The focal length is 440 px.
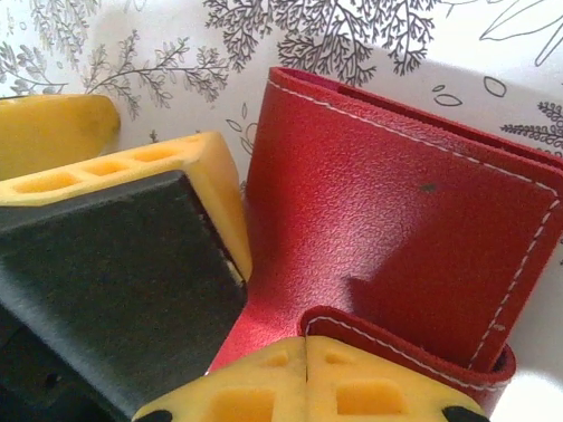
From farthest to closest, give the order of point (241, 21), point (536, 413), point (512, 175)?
point (241, 21), point (536, 413), point (512, 175)

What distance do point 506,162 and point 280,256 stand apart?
0.052 metres

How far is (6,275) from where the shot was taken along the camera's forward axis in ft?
0.221

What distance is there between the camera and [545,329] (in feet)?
0.297

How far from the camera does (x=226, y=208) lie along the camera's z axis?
98mm

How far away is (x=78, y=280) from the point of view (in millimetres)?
75

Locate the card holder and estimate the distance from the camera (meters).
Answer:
(387,226), 0.084 meters

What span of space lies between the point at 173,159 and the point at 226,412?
52 millimetres

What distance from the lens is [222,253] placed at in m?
0.095

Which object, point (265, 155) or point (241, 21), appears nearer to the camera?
point (265, 155)

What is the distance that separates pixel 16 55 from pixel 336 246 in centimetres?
24.9

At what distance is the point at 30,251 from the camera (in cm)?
6.8

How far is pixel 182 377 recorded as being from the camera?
0.320 feet

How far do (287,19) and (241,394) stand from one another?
97 millimetres

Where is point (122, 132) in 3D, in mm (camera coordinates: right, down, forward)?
(-68, -34, 189)

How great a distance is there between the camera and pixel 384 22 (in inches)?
4.01

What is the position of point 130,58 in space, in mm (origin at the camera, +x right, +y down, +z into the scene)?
(-61, -62, 176)

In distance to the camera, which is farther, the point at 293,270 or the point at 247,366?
the point at 293,270
